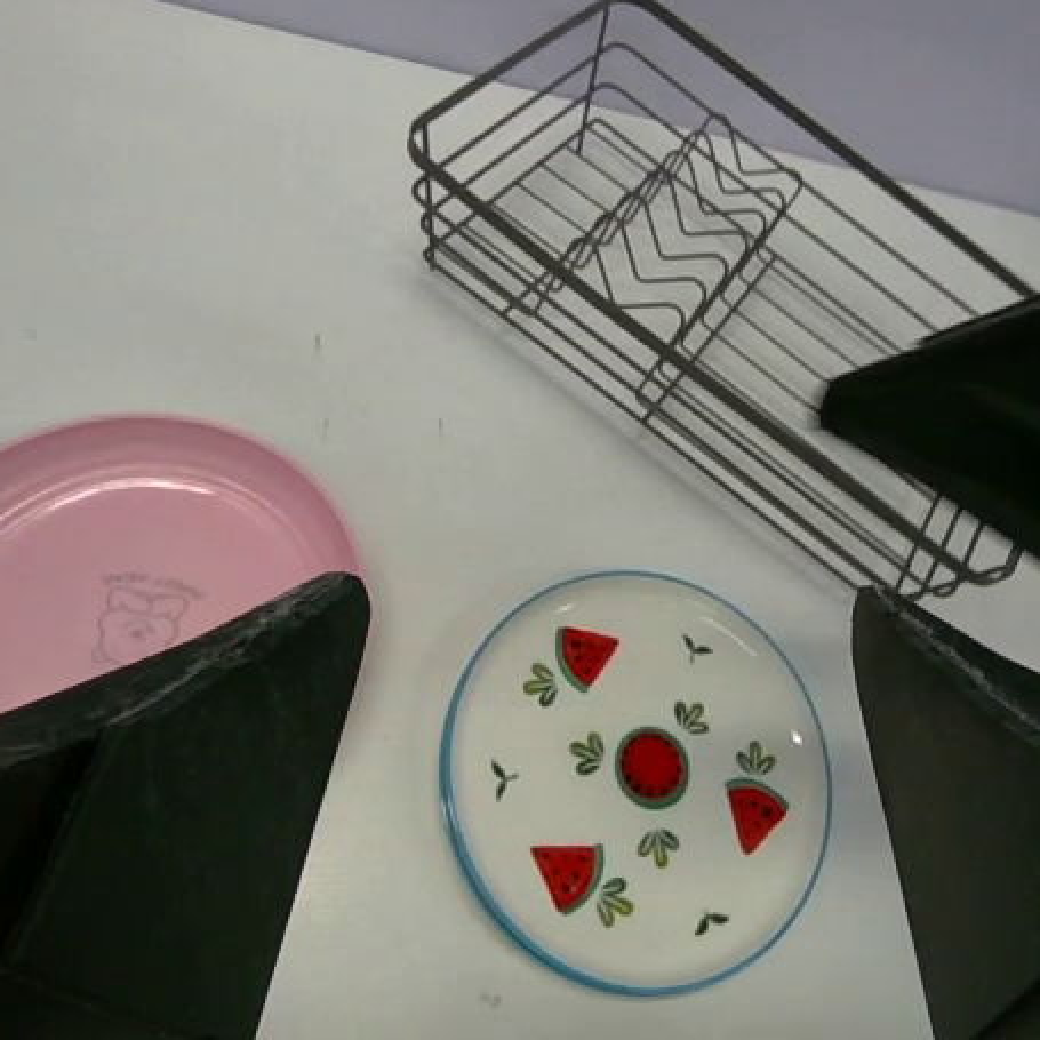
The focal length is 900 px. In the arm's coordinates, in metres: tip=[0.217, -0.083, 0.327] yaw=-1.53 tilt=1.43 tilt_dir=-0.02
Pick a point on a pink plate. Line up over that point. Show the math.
Pink plate: at (99, 542)
Going straight down, the gripper lands at: (367, 866)
Gap right in the image ≈ -0.145 m
Gap up in the image ≈ 0.132 m
Image right, in the arm's axes = (cos(yaw), sin(yaw)) = (cos(-1.53), sin(-1.53)) = (0.041, -0.999)
Image up, in the arm's axes = (-sin(yaw), cos(yaw)) = (0.999, 0.041)
Move = gap right * image right + gap up * image up = -0.145 * (0.041, -0.999) + 0.132 * (0.999, 0.041) = (0.126, 0.150) m
Target = tip + move = (0.217, -0.083) + (0.126, 0.150) = (0.343, 0.067) m
Length of the move = sqrt(0.126^2 + 0.150^2) = 0.196 m
Lined up already (within 0.02 m)? 0.196 >= 0.02, so no
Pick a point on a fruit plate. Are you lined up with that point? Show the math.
Fruit plate: at (636, 787)
Going straight down, the gripper lands at: (367, 866)
Gap right in the image ≈ 0.127 m
Gap up in the image ≈ 0.046 m
Image right, in the arm's axes = (cos(yaw), sin(yaw)) = (cos(-1.53), sin(-1.53)) = (0.041, -0.999)
Image up, in the arm's axes = (-sin(yaw), cos(yaw)) = (0.999, 0.041)
Move = gap right * image right + gap up * image up = 0.127 * (0.041, -0.999) + 0.046 * (0.999, 0.041) = (0.051, -0.125) m
Target = tip + move = (0.217, -0.083) + (0.051, -0.125) = (0.268, -0.208) m
Length of the move = sqrt(0.051^2 + (-0.125)^2) = 0.135 m
Lined up (within 0.02 m)? 0.135 >= 0.02, so no
